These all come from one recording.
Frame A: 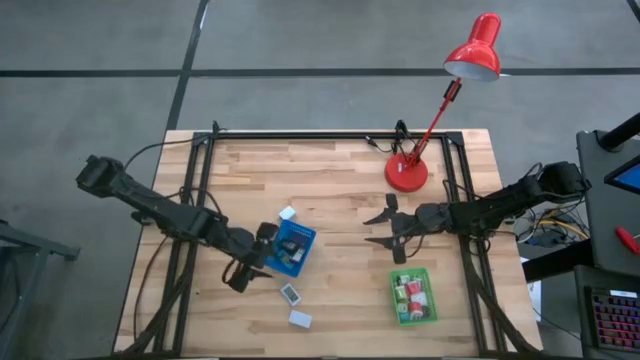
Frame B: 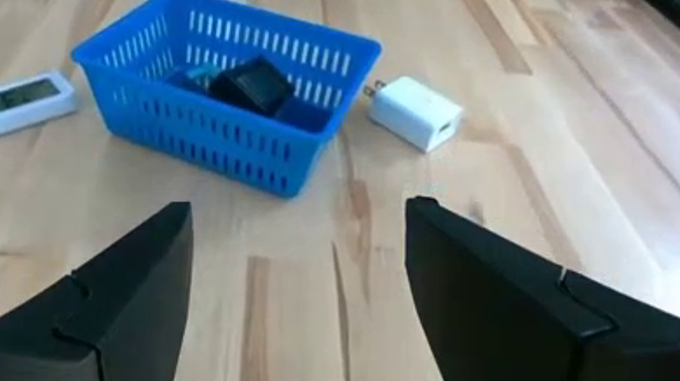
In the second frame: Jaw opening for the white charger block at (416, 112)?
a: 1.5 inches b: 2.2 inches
a: 1.5 inches
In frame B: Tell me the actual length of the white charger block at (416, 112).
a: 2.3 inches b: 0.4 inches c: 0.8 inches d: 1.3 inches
a: 2.3 inches
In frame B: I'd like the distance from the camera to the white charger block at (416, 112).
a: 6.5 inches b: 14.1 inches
b: 14.1 inches
